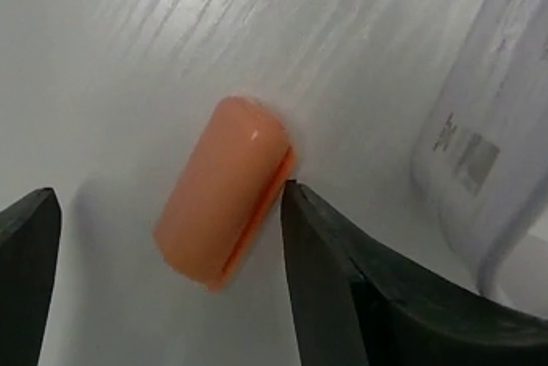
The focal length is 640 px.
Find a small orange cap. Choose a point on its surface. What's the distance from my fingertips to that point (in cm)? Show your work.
Where the fingertips would meet: pixel (169, 204), depth ≈ 14.9 cm
Small orange cap: pixel (221, 191), depth ≈ 13.9 cm
Forward = object depth - fingertip depth = 13.9 - 14.9 = -1.0 cm
Right of the fingertips ≈ 1.2 cm
Down from the fingertips ≈ -0.4 cm
Total distance = sqrt(forward^2 + right^2 + down^2) = sqrt((-1.0)^2 + 1.2^2 + (-0.4)^2) = 1.6 cm
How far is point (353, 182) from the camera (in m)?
0.15
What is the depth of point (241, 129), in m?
0.14
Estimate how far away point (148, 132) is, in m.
0.16
